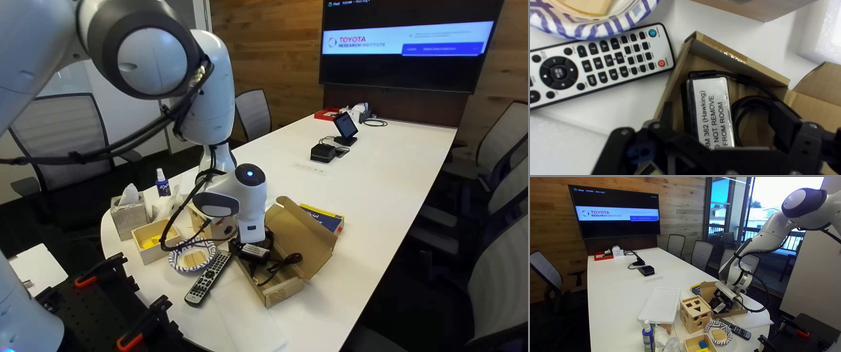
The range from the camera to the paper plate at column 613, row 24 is 166 millimeters.
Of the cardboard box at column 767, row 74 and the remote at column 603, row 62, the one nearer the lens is the remote.
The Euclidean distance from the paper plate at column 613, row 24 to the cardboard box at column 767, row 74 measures 173 millimeters.
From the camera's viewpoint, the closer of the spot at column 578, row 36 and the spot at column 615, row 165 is the spot at column 615, row 165.
